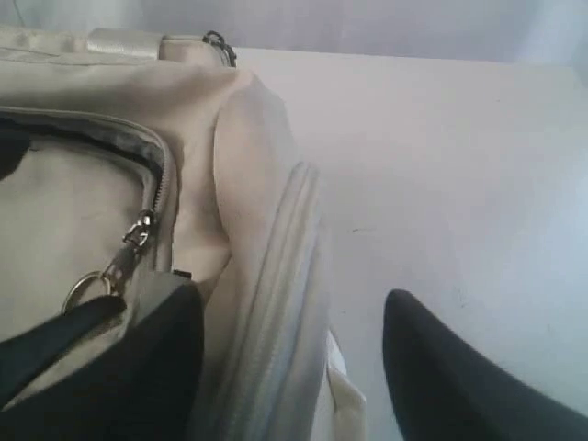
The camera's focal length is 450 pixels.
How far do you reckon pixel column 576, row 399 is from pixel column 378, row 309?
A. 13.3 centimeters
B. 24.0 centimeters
A
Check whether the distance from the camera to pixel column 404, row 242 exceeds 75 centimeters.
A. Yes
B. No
B
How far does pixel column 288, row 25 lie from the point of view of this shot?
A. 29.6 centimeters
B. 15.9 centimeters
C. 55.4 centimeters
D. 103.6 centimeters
C
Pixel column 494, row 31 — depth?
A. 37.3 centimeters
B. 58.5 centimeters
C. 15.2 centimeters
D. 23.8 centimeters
B
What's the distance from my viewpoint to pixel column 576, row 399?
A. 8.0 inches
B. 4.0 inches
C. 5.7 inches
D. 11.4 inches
D
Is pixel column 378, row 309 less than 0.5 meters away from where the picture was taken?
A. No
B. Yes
B
